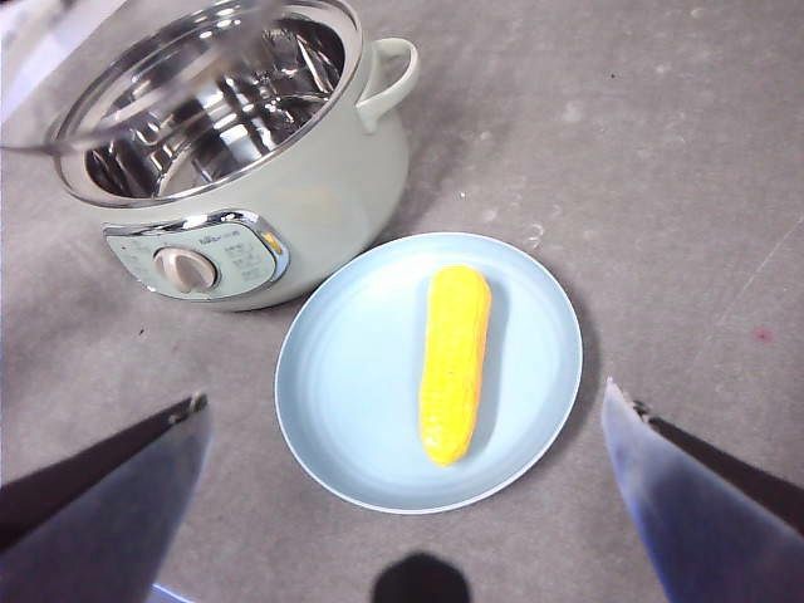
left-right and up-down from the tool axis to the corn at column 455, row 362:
Right by 0.026 m, down by 0.084 m
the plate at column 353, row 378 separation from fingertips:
0.259 m
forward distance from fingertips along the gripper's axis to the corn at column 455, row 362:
0.185 m
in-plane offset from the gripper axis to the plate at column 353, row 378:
Left by 0.040 m, down by 0.119 m
